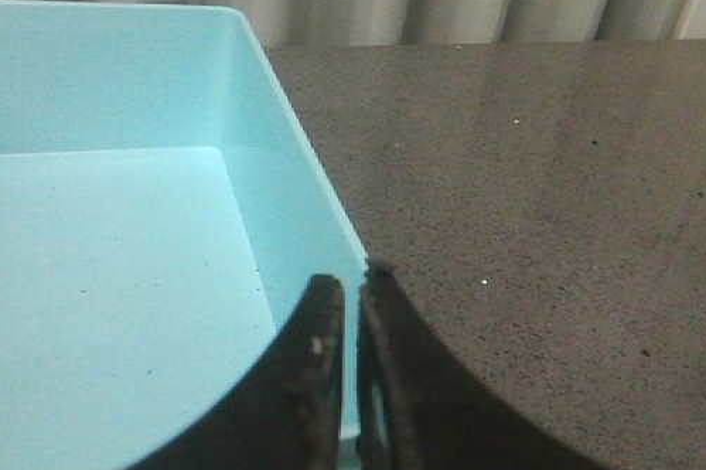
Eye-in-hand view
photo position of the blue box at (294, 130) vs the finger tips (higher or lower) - Higher
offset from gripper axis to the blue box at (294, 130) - Left by 0.022 m and down by 0.026 m
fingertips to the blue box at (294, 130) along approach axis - 0.199 m
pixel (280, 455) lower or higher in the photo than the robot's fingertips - Lower
